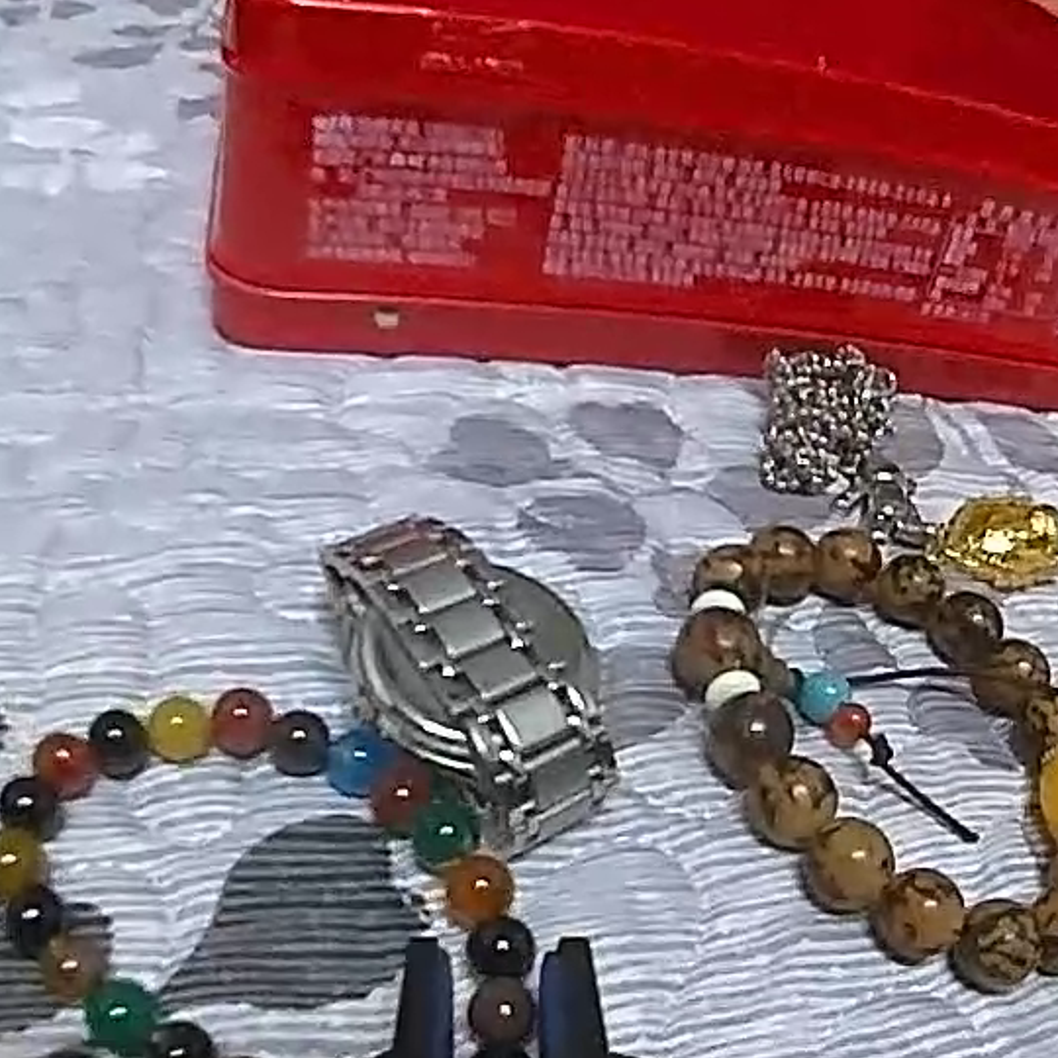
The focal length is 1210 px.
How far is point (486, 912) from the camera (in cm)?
13.6
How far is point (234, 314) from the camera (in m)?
0.214
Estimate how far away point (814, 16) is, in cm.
38.7
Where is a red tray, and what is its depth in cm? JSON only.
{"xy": [541, 112], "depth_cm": 19.0}
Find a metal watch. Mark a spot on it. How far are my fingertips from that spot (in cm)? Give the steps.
Where the fingertips would meet: at (491, 979), depth ≈ 13.1 cm
Metal watch: at (475, 661), depth ≈ 14.4 cm
Forward = object depth - fingertip depth = 14.4 - 13.1 = 1.3 cm
Right of the fingertips ≈ -0.2 cm
Down from the fingertips ≈ -3.5 cm
Straight-line distance = √(forward² + right² + down²) = √(1.3² + (-0.2)² + (-3.5)²) = 3.7 cm
